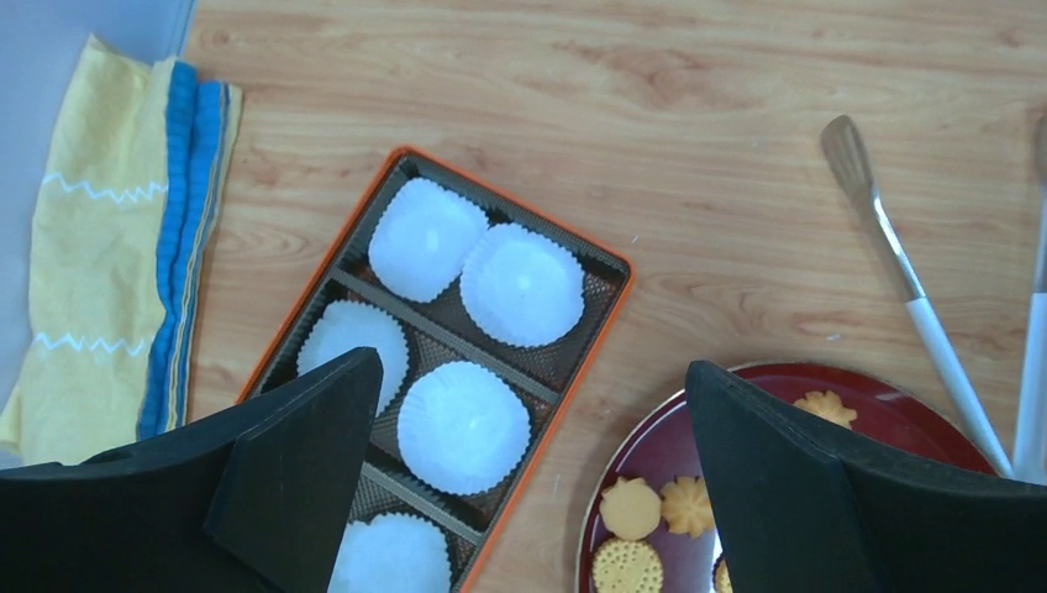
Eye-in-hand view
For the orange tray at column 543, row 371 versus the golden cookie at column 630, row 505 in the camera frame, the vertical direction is up.
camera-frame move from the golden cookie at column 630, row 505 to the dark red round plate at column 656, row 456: 0.022 m to the right, 0.029 m up and 0.017 m forward
